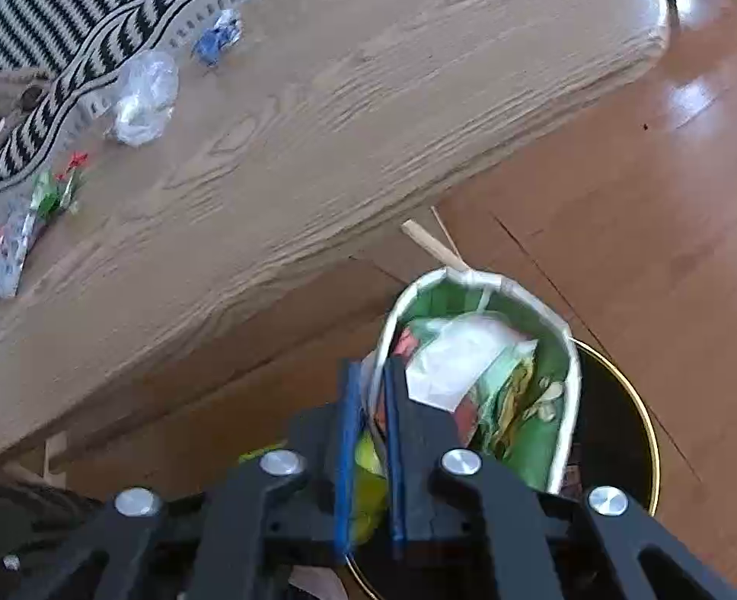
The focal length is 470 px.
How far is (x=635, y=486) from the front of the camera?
0.288 meters

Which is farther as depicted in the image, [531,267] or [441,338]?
[531,267]

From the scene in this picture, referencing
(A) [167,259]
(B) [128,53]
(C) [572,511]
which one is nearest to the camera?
(C) [572,511]

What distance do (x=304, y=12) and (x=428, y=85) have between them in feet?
0.864

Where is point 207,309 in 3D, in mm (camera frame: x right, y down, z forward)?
(-89, 6, 248)

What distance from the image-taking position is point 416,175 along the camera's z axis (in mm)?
225

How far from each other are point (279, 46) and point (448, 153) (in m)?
0.281

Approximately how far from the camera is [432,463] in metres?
0.087

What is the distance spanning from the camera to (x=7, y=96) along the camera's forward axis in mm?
1181

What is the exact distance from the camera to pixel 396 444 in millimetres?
93

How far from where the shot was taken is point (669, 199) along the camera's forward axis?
2.128 ft

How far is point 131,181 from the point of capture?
40.5cm

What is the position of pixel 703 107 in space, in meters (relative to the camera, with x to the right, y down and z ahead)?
(0.649, -0.355, 0.676)

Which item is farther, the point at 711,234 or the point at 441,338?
the point at 711,234

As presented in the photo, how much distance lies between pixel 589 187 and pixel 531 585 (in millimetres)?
803

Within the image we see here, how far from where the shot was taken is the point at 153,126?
0.427m

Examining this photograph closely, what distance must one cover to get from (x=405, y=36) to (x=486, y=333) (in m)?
0.251

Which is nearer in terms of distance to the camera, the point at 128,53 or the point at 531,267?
the point at 531,267

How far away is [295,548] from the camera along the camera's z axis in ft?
0.227

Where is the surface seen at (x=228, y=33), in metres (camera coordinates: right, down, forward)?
(-0.157, -0.292, 0.443)

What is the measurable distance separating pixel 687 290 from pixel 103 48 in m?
1.417

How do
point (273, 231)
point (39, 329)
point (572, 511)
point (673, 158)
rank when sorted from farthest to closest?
point (673, 158)
point (39, 329)
point (273, 231)
point (572, 511)

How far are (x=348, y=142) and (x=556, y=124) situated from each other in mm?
119
